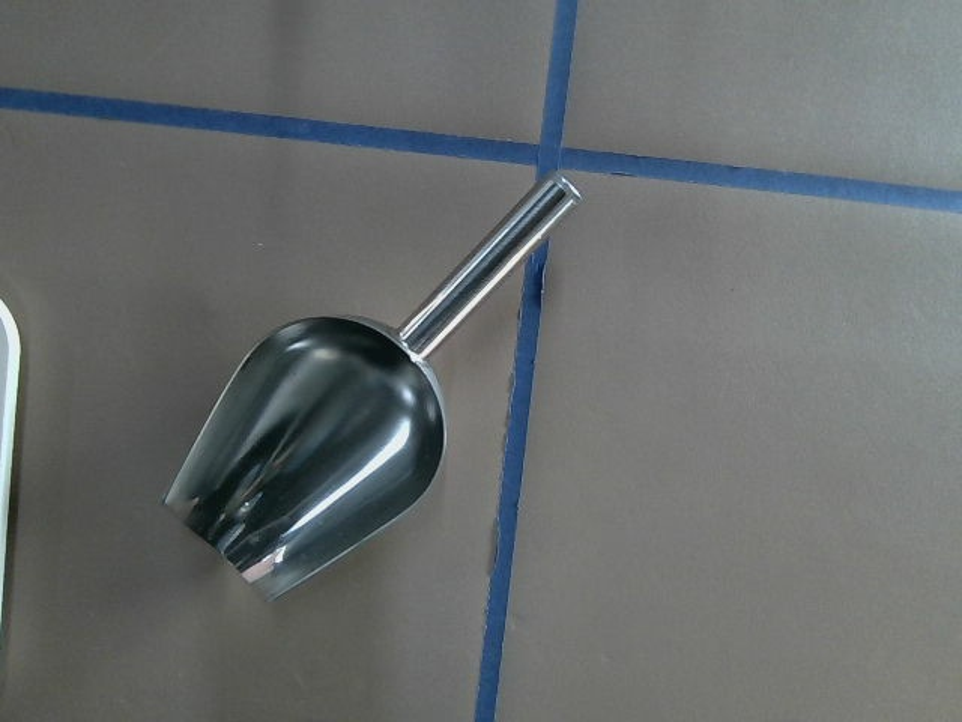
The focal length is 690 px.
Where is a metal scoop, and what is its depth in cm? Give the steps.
Position in the image: (319, 442)
Opposite edges: (220, 551), (558, 176)
Size in the image = √((558 − 220)² + (551 − 176)²) = 505 px
Actual size ≈ 23.4 cm
Distance from the camera = focal length × actual size / size in the image = 690 × 23.4 / 505 = 32.0 cm
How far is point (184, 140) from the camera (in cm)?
33.3
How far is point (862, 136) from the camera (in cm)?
33.4
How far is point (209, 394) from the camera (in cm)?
34.1
